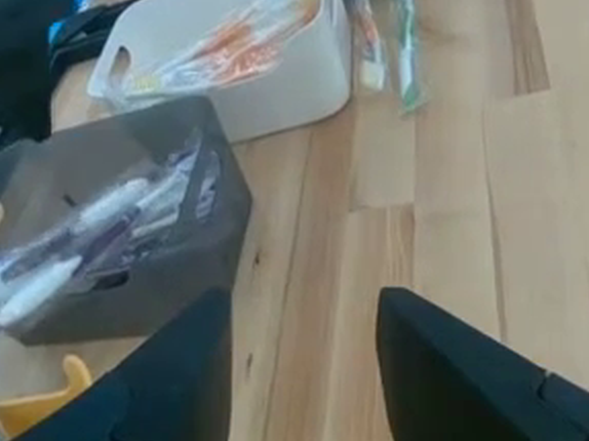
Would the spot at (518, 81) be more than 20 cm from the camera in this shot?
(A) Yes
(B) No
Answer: A
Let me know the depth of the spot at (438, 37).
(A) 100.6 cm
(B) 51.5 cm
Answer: B
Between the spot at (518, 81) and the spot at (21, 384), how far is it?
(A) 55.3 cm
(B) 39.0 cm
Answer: B
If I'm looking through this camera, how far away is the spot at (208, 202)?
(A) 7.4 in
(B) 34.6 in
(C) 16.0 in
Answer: C
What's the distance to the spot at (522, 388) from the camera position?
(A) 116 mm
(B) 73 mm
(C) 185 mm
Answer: B
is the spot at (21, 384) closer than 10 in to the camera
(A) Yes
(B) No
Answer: B
